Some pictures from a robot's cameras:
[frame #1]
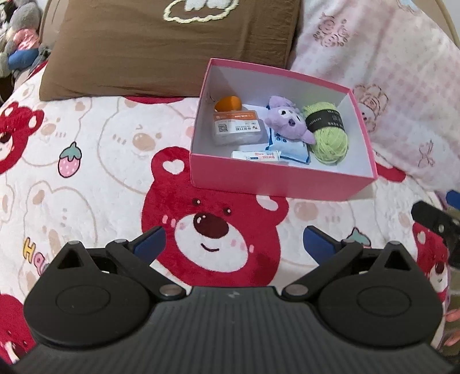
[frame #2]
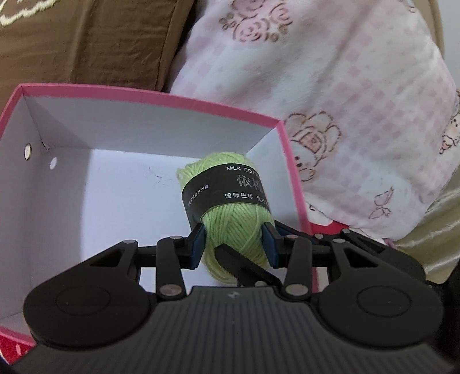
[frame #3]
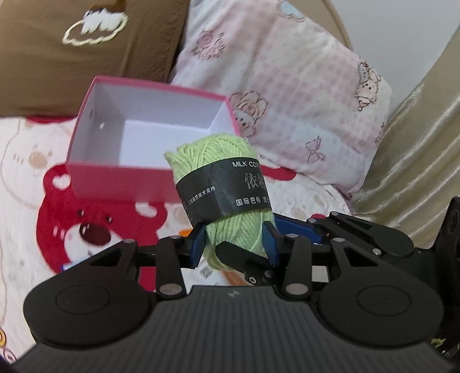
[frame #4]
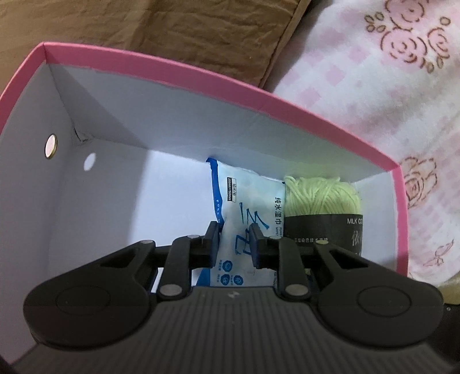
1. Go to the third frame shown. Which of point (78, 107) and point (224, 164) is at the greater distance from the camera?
Point (78, 107)
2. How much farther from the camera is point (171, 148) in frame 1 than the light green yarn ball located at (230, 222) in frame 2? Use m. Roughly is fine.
0.24 m
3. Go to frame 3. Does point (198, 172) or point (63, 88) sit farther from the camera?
Point (63, 88)
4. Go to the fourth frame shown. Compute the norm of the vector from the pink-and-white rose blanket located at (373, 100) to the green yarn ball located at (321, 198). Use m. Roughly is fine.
Roughly 0.09 m
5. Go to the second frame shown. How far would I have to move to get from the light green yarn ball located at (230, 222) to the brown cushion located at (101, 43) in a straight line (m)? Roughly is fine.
Roughly 0.20 m
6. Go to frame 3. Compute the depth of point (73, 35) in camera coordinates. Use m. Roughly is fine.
Roughly 0.28 m
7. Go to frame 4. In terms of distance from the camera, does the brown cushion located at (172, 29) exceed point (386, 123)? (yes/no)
No
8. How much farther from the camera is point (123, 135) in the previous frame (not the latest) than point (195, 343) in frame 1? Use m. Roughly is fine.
0.37 m
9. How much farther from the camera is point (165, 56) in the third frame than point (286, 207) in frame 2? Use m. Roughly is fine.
0.17 m
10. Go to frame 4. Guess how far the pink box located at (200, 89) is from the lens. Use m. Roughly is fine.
Roughly 0.10 m
